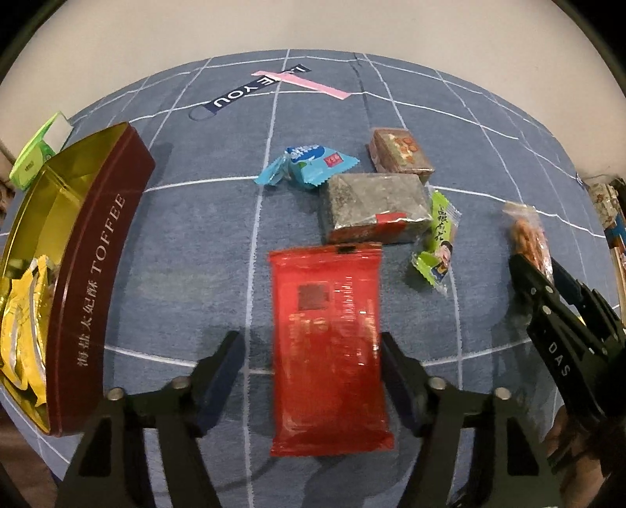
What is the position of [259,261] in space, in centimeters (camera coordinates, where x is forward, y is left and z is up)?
(13.6, 2.8, 0.5)

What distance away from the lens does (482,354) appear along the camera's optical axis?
0.117 m

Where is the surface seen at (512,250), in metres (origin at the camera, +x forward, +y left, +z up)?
(0.144, -0.167, 0.015)

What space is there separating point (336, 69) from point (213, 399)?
34.4 centimetres

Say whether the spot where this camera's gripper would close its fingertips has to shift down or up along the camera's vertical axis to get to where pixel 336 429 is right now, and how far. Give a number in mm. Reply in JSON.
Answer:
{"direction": "down", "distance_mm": 39}

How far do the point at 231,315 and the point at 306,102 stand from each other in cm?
20.3

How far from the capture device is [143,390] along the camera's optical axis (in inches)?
4.18

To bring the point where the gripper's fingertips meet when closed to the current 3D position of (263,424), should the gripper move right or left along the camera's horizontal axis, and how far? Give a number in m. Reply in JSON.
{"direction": "left", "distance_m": 0.023}

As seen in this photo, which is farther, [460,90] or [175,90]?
[460,90]

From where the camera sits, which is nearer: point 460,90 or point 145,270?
point 145,270

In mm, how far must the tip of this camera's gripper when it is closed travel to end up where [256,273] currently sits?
43

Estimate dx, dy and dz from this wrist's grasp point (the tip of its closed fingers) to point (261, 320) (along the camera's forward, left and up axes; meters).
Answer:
(-0.006, 0.025, 0.008)

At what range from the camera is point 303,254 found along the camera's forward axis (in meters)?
0.120

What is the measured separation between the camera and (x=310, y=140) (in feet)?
0.564

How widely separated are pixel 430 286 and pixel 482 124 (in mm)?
261

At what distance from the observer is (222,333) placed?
0.121 meters

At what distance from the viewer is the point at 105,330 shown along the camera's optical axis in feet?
0.384

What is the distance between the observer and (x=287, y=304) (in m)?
0.111

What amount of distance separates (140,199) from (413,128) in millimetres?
250

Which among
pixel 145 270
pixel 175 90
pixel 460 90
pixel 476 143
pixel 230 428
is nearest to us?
pixel 230 428

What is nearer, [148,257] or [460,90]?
[148,257]

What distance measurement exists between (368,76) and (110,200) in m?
0.304

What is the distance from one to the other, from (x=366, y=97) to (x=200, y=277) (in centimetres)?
23.4

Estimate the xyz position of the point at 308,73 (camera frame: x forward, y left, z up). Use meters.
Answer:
(0.218, 0.000, 0.235)

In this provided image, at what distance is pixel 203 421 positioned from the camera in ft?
0.199

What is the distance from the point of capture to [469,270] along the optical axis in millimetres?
137

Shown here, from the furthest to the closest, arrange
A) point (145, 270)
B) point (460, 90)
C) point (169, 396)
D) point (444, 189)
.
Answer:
point (460, 90) → point (444, 189) → point (145, 270) → point (169, 396)
